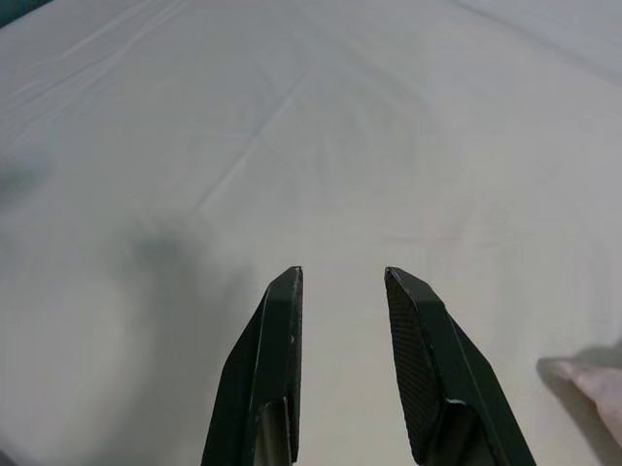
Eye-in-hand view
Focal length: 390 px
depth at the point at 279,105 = 50 cm
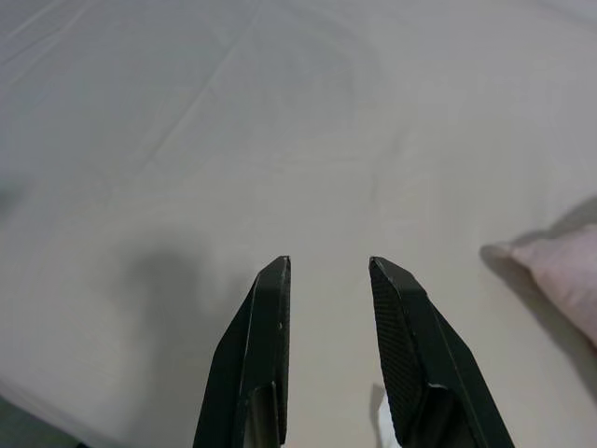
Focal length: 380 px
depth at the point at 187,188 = 40 cm
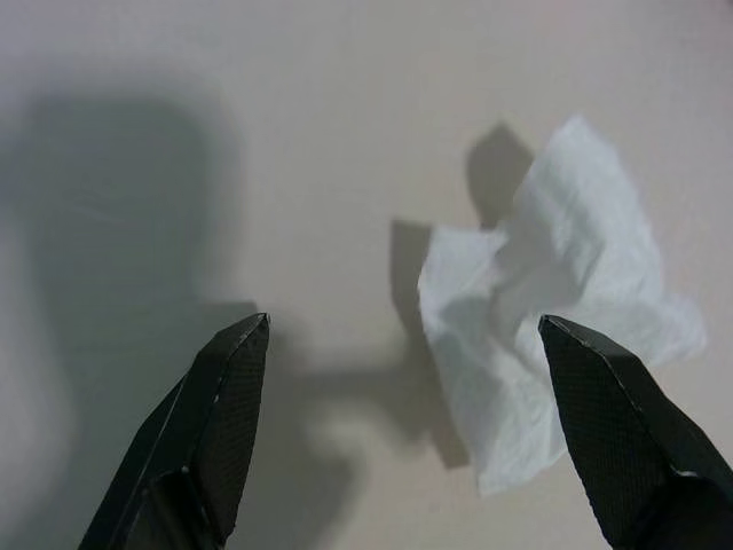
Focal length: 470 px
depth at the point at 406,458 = 12 cm
